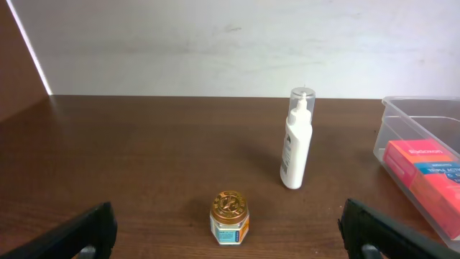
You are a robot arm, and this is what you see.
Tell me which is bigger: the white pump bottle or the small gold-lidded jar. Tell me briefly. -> Looks like the white pump bottle.
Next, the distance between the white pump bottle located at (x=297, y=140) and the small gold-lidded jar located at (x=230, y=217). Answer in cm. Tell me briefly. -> Best guess: 12.7 cm.
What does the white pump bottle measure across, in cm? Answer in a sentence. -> My estimate is 3.3 cm.
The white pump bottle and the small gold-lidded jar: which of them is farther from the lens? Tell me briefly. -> The white pump bottle, by depth.
